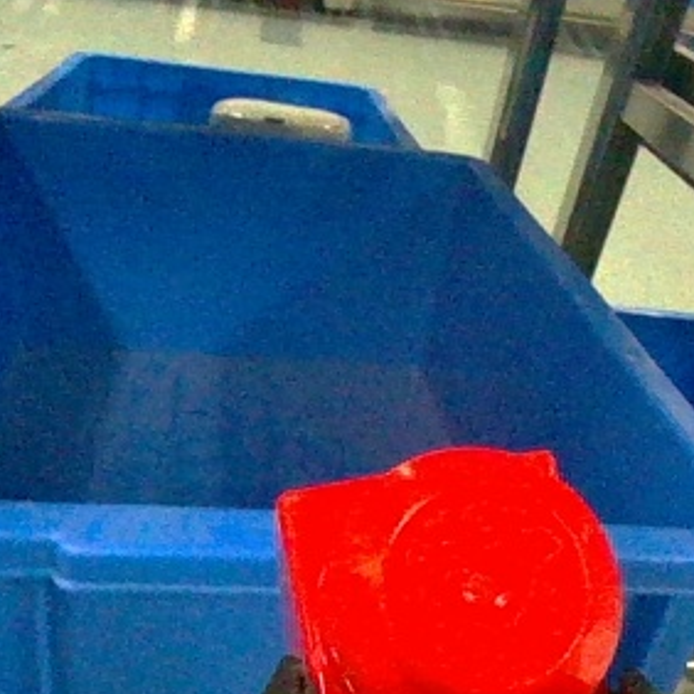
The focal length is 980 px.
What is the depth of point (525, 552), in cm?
9.1
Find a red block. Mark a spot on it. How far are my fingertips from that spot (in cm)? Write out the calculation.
Where the fingertips would meet: pixel (455, 690), depth ≈ 10.1 cm
Red block: pixel (449, 611), depth ≈ 8.8 cm
Ahead = object depth − fingertip depth = 8.8 − 10.1 = -1.3 cm
Right of the fingertips ≈ -0.2 cm
Down from the fingertips ≈ -1.0 cm
Total distance = √(ahead² + right² + down²) = √((-1.3)² + (-0.2)² + (-1.0)²) = 1.7 cm
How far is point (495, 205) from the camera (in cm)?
63.4
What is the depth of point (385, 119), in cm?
95.2
